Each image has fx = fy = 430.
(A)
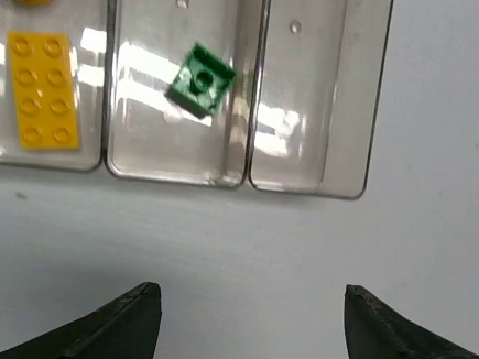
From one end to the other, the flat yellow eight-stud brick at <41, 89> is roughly 0.064m.
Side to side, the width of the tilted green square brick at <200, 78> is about 0.032m.
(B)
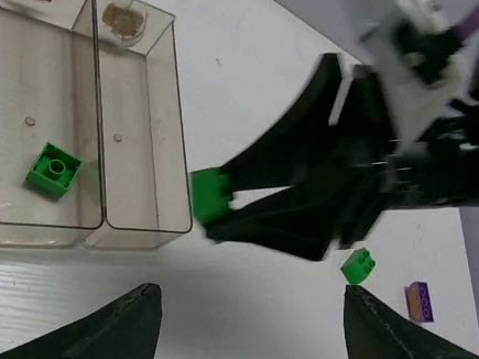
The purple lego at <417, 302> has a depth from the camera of 0.662m.
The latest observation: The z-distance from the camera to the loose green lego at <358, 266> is 0.591m.
